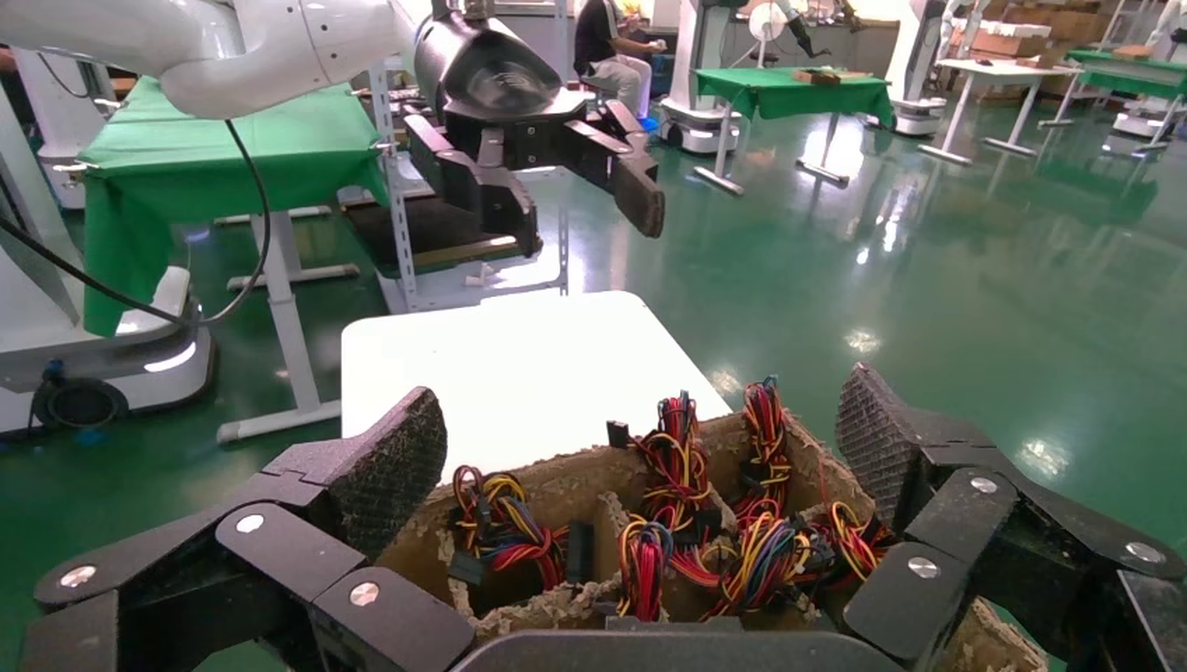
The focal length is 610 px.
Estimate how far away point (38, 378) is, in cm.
156.4
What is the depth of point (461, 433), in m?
0.837
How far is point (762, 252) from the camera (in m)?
2.793
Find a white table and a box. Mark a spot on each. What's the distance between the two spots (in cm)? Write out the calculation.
White table: at (506, 364), depth ≈ 96.7 cm
Box: at (571, 479), depth ≈ 46.5 cm
Difference across the image ≈ 14.3 cm
Depth difference = 96.7 − 46.5 = 50.2 cm
Straight-line distance = √(difference across the image² + depth difference²) = √(14.3² + 50.2²) = 52.2 cm
